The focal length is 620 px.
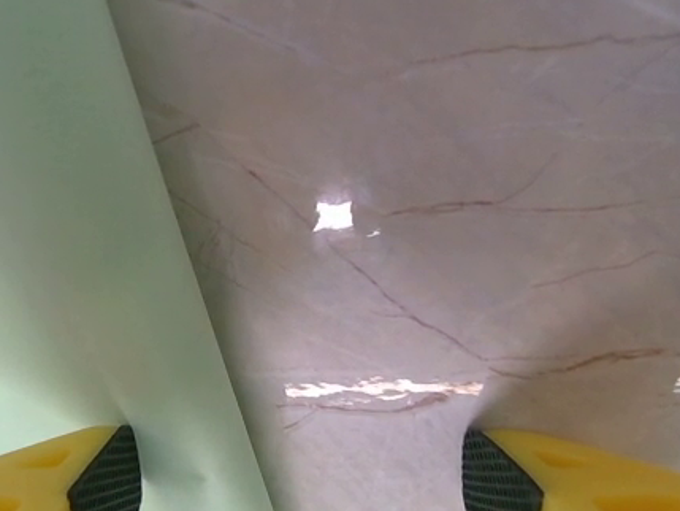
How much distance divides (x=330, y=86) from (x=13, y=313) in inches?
2.24

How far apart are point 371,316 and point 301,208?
18 millimetres

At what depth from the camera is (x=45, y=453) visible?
7.8cm

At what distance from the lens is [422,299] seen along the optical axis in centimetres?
7.8

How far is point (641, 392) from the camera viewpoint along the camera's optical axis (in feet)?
0.270

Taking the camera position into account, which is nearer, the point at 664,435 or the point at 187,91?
the point at 187,91

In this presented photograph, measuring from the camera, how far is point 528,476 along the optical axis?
0.074 meters

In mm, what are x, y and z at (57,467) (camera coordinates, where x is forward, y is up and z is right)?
(75, -26, -35)

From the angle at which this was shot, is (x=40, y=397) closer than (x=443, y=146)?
No

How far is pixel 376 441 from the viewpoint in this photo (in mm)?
97

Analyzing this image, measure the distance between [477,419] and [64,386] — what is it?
61 mm

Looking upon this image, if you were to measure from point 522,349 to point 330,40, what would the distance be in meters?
0.045

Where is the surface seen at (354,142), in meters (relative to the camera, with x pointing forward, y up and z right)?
(0.067, 0.012, 0.001)

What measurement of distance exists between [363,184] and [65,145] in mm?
34

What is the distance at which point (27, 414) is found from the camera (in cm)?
9.9

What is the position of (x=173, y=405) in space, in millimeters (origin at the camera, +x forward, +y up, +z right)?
(90, -22, -24)

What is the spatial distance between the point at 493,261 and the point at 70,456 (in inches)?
2.27

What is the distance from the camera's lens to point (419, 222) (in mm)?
72

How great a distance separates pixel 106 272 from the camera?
78mm

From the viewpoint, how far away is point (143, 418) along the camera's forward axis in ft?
0.302
